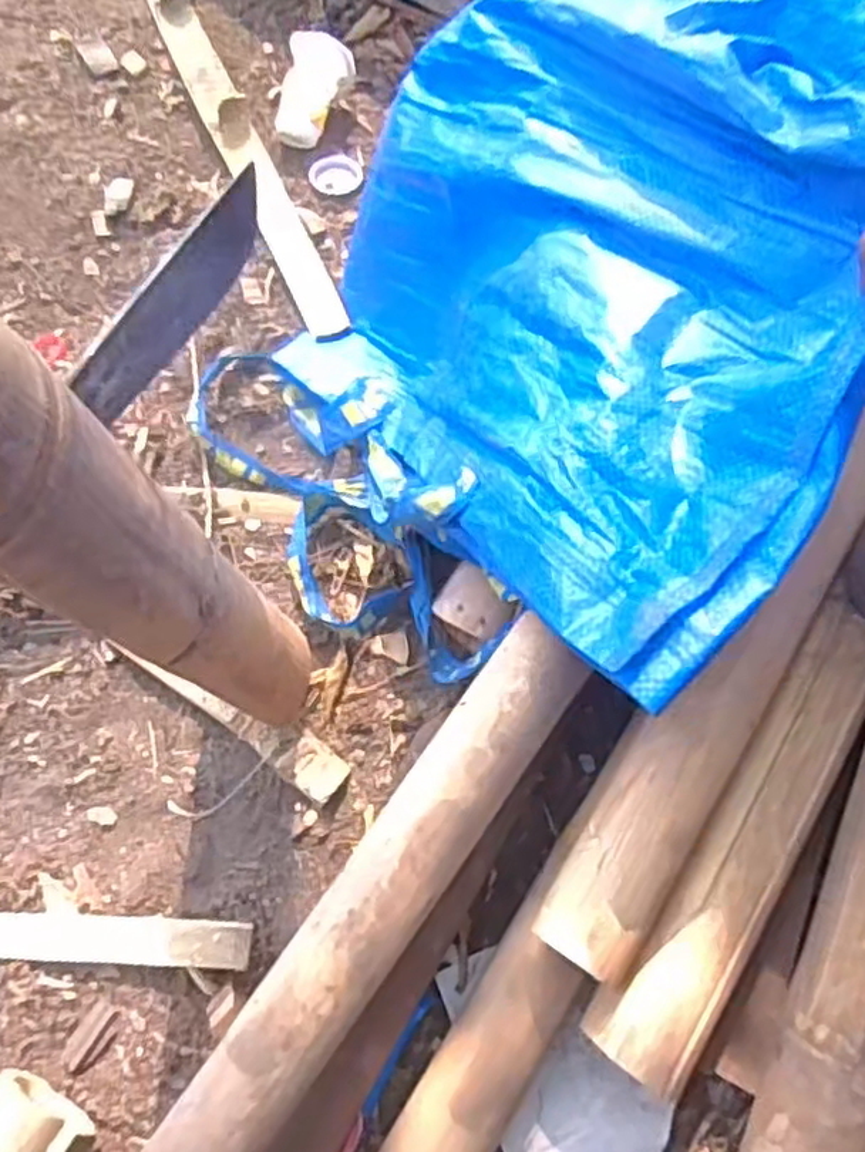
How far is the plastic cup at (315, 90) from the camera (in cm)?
88.7
